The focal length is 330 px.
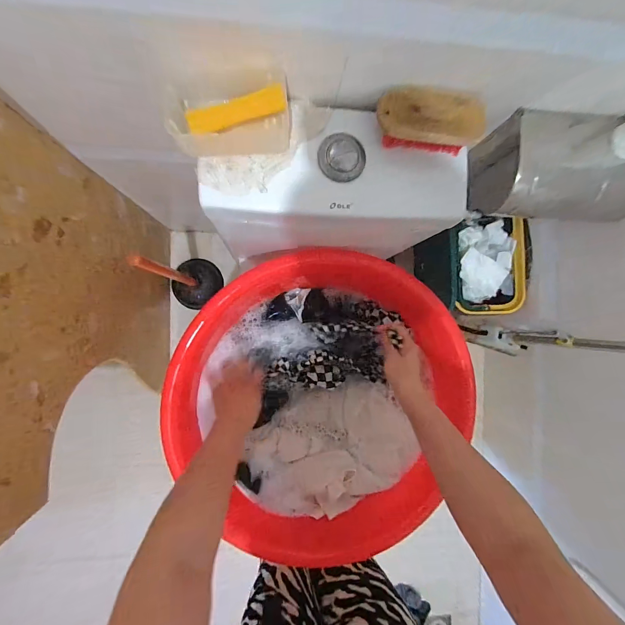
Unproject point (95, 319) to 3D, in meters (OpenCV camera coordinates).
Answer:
(-0.413, 0.013, 0.630)

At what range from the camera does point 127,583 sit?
28.4 cm

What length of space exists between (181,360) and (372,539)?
1.566 feet

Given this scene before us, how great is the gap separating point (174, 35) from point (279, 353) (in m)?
0.471

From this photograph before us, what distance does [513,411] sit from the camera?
113.4 cm

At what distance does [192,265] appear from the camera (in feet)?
3.318

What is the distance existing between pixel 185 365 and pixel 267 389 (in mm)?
163

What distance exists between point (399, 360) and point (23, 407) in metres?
0.532

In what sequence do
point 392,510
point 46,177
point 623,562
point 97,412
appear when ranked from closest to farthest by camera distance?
point 46,177
point 392,510
point 623,562
point 97,412

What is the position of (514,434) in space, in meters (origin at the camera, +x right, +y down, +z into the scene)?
(0.697, 0.422, 1.143)

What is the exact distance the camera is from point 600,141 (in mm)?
447

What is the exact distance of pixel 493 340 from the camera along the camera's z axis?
930 mm

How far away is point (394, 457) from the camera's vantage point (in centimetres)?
63.9

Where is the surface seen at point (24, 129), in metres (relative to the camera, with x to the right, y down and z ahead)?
(-0.382, -0.243, 0.439)

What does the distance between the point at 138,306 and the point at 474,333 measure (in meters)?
0.940

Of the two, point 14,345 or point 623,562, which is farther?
point 623,562

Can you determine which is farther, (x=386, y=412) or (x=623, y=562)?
(x=623, y=562)

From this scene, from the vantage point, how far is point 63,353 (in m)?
0.535

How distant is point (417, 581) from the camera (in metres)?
1.336

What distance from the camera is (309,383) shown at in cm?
63.0

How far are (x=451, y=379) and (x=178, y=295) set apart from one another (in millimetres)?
837

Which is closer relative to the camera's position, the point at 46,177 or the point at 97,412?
the point at 46,177

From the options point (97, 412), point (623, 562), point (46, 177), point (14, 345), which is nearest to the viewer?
point (14, 345)
